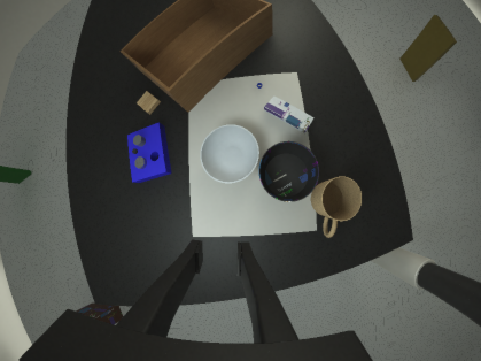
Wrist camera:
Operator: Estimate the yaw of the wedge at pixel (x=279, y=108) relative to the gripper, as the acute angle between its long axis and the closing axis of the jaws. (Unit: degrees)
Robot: 31
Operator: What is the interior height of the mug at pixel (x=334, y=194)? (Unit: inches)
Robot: 4.0
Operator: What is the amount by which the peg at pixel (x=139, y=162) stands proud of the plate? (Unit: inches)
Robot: 0.5
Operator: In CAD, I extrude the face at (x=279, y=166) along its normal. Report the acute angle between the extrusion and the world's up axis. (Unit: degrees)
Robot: 0
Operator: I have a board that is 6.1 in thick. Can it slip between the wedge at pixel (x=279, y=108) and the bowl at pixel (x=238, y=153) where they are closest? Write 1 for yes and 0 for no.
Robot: 0
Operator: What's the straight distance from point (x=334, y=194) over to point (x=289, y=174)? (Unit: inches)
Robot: 4.6
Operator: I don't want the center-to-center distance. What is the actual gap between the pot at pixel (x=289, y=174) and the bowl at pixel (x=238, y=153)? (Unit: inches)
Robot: 0.3
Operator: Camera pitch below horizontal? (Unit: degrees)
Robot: 81
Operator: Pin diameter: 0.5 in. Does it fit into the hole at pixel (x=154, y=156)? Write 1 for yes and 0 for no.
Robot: 1
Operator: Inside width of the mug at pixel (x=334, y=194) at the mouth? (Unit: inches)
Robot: 3.1
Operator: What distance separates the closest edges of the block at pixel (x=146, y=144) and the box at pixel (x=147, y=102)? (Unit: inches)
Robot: 2.0
